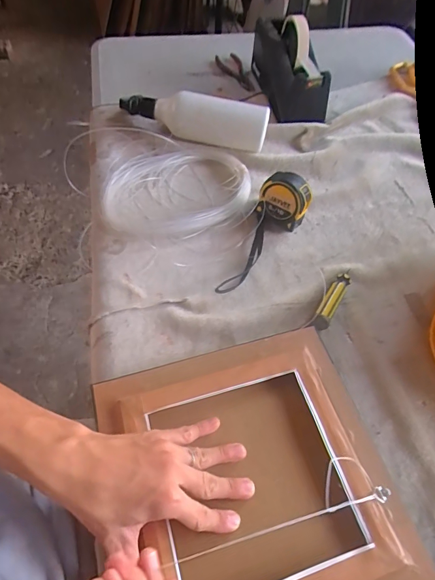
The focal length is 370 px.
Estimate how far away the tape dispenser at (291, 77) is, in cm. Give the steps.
Opposite edges: (267, 19), (313, 122)
Physical size parallel to the image plane ~ 19.2 cm
Size in the image = sqrt((313 - 267)**2 + (122 - 19)**2) = 113 px
Depth = focal length * physical size / size in the image = 370 * 19.2 / 113 = 62.9 cm
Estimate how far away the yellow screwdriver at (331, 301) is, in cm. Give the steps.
Opposite edges: (347, 272), (316, 330)
Physical size parallel to the image plane ~ 7.7 cm
Size in the image = sqrt((347 - 316)**2 + (330 - 272)**2) = 66 px
Depth = focal length * physical size / size in the image = 370 * 7.7 / 66 = 43.2 cm
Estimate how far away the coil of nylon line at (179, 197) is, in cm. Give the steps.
Opposite edges: (99, 183), (256, 201)
Physical size parallel to the image plane ~ 22.5 cm
Size in the image = sqrt((256 - 99)**2 + (201 - 183)**2) = 158 px
Depth = focal length * physical size / size in the image = 370 * 22.5 / 158 = 52.7 cm
